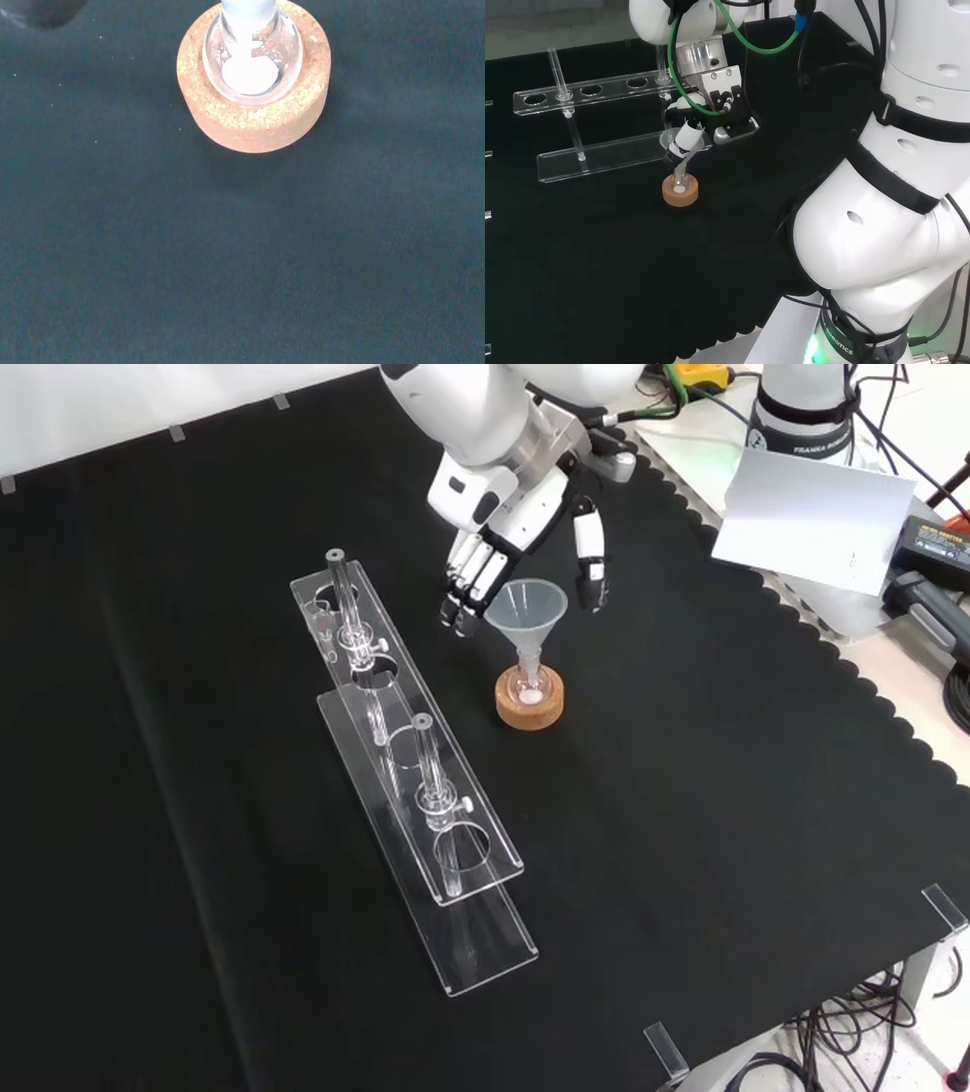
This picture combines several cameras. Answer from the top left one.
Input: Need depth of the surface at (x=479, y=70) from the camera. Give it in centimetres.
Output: Looking through the camera, the surface at (x=479, y=70) is about 26.7 cm away.
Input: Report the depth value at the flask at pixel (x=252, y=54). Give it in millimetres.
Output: The flask at pixel (x=252, y=54) is at a depth of 234 mm.
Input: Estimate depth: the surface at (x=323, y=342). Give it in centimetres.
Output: The camera sees the surface at (x=323, y=342) at a depth of 23.0 cm.
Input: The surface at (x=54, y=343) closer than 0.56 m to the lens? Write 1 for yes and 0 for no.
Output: 1
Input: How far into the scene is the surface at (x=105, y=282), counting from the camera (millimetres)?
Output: The camera is separated from the surface at (x=105, y=282) by 248 mm.
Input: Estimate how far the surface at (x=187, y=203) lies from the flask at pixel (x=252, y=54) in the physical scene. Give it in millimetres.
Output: The flask at pixel (x=252, y=54) and the surface at (x=187, y=203) sit about 83 mm from each other.
